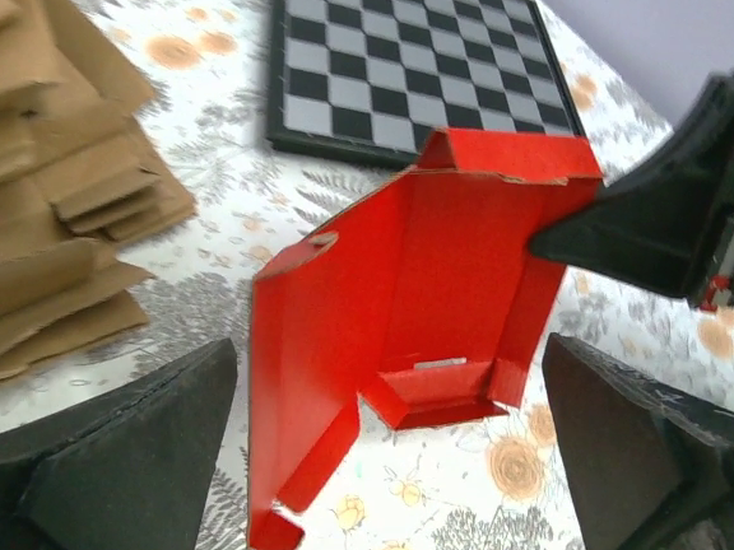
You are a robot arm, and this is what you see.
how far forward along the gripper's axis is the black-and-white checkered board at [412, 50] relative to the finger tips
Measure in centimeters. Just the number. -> 42.2
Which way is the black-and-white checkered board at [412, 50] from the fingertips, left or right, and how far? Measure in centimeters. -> right: 1.5
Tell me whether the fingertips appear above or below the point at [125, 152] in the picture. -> below
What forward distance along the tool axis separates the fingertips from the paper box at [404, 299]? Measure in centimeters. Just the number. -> 9.9
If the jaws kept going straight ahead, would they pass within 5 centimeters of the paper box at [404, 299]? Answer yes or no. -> no
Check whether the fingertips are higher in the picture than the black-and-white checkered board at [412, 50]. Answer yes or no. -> no
